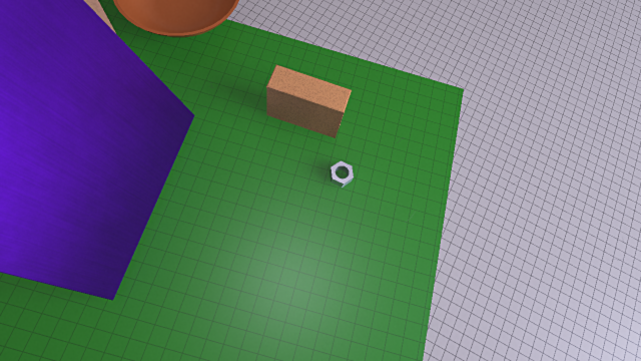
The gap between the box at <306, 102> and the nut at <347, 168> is 0.027 meters.
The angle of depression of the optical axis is 68°.
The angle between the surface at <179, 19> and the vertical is 90°.
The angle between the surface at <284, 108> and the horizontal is 90°.
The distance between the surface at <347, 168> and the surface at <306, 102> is 0.070 meters.
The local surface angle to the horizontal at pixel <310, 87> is 0°.
